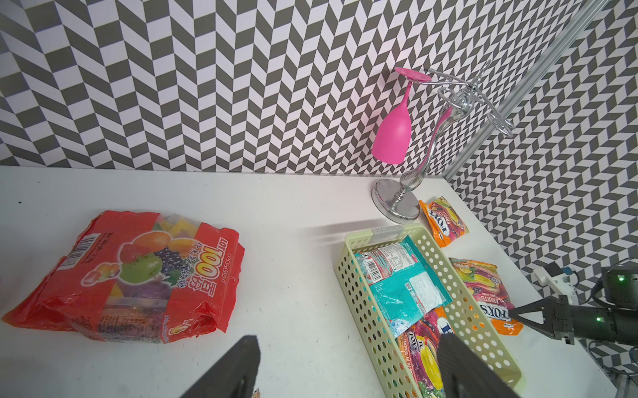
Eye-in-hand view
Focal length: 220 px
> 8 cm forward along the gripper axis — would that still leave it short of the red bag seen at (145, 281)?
yes
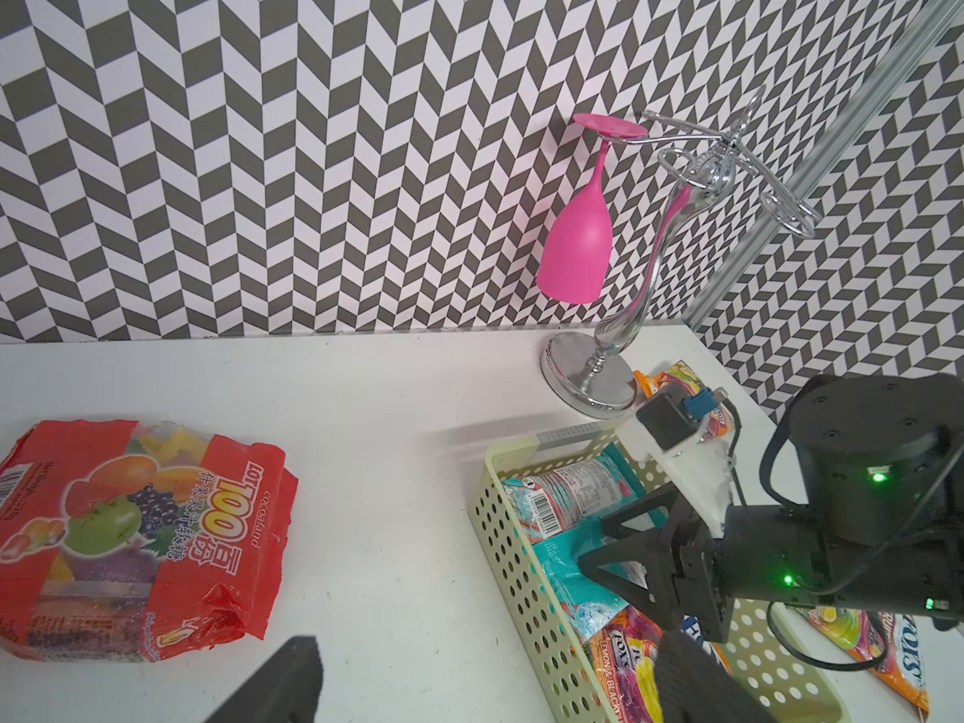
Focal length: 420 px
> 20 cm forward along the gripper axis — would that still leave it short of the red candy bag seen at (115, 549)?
no
